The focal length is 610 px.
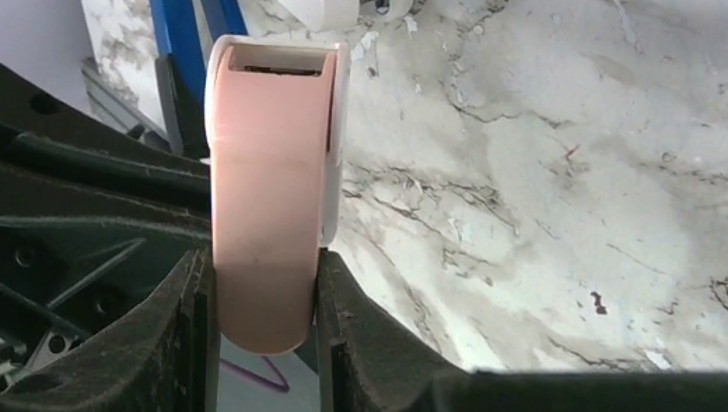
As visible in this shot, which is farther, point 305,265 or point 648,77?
point 648,77

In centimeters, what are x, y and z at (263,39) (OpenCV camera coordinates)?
(-2.1, -3.4, 12.2)

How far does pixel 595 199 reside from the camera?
0.22 metres

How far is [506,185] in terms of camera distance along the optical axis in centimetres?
25.2

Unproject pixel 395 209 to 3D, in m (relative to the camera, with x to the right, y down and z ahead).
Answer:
(0.015, 0.002, 0.317)

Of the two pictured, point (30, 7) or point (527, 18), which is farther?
point (30, 7)

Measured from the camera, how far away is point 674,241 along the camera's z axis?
207mm

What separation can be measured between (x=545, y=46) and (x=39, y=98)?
16.5 cm

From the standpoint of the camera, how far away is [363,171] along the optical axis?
326 millimetres

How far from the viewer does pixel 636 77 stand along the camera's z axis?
194mm

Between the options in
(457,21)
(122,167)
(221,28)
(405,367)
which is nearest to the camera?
(405,367)

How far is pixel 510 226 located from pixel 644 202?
60mm

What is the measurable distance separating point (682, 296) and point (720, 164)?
4.9cm

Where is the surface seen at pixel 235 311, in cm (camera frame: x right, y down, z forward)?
(-2.8, 2.3, 13.0)

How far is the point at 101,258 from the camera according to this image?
0.568 feet

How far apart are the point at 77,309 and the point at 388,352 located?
13.9 cm

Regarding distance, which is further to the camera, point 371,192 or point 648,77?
point 371,192

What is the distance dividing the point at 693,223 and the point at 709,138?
0.03m

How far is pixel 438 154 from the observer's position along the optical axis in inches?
10.85

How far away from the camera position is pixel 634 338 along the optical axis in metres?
0.24

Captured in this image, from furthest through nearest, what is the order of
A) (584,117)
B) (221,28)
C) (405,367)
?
(221,28) → (584,117) → (405,367)

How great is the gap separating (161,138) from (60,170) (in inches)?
16.33

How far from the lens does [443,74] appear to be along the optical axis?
25.4cm
